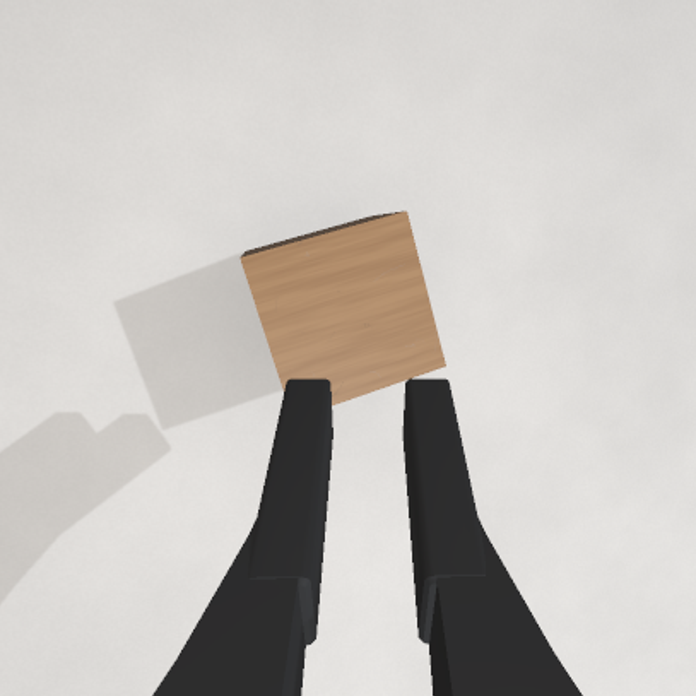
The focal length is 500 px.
Comparing the point at (x=50, y=332) and the block seen at (x=346, y=305), the smaller distance from the camera belongs to the block seen at (x=346, y=305).
The photo places the point at (x=55, y=120) at a depth of 11 cm.
The distance separating the point at (x=50, y=332) and the block seen at (x=346, y=305) is roughly 7 cm.
A string stretched from the point at (x=55, y=120) to the point at (x=452, y=204) would measure 10 cm.
Relative to the camera, the point at (x=182, y=176) sits at a depth of 12 cm.
The point at (x=262, y=442) sits 14 cm from the camera.
The segment joining the point at (x=469, y=389) and the point at (x=182, y=176) has a length of 9 cm.
The point at (x=454, y=300) sits 14 cm from the camera.
